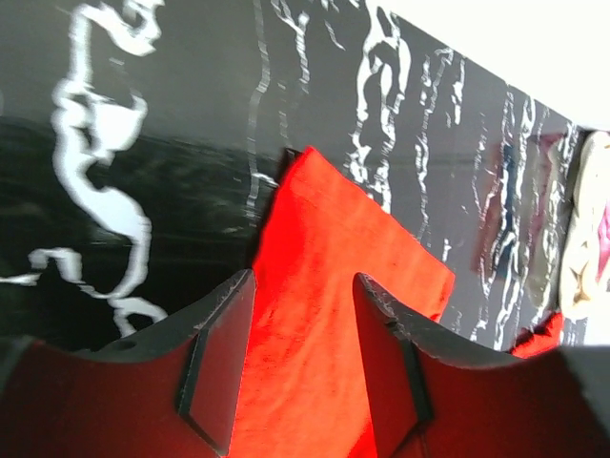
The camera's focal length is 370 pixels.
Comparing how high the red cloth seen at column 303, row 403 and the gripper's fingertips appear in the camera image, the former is lower.
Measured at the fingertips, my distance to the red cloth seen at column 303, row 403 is 73 mm.
